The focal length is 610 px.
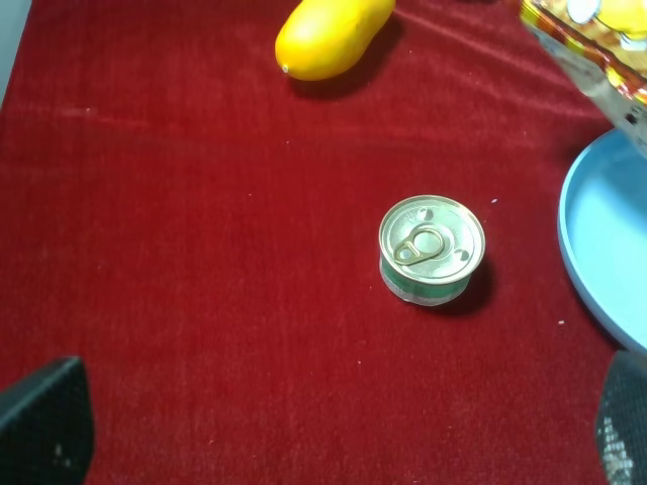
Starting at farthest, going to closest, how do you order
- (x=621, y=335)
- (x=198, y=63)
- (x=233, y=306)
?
(x=198, y=63) > (x=233, y=306) > (x=621, y=335)

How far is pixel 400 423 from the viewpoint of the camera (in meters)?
0.335

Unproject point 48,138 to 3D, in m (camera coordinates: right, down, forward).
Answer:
(-0.218, -0.083, 0.482)

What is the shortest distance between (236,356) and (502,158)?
240mm

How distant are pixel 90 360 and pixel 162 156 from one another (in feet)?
0.554

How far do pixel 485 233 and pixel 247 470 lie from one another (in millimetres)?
208

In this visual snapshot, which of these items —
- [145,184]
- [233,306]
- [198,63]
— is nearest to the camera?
[233,306]

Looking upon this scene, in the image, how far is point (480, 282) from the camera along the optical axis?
386mm

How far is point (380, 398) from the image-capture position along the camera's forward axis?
34.5 cm

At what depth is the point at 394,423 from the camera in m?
0.335

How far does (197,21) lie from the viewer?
22.35 inches

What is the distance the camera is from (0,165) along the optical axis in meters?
0.468

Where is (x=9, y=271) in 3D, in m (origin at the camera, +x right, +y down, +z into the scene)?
(-0.212, 0.017, 0.412)

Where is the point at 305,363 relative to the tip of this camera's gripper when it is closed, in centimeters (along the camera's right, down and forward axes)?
(-1.7, 3.9, 23.8)

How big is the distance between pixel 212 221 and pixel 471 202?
0.181 metres

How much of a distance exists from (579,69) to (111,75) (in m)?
0.372

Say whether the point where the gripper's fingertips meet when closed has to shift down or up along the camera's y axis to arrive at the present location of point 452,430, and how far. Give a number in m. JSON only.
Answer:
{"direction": "down", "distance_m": 0.069}

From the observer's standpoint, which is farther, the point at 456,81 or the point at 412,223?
the point at 456,81

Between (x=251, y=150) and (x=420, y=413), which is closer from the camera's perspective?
(x=420, y=413)

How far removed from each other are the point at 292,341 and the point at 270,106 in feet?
0.700

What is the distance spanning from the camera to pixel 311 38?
0.482 meters

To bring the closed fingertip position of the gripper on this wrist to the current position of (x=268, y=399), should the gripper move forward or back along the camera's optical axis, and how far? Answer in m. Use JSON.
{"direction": "forward", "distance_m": 0.226}

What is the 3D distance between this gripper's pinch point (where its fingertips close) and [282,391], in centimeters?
23.6

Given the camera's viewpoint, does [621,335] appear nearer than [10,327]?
Yes

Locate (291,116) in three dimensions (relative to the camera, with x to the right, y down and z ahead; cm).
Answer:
(-3.0, -10.3, 48.8)

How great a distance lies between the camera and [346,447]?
32.9cm

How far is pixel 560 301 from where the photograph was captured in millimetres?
374
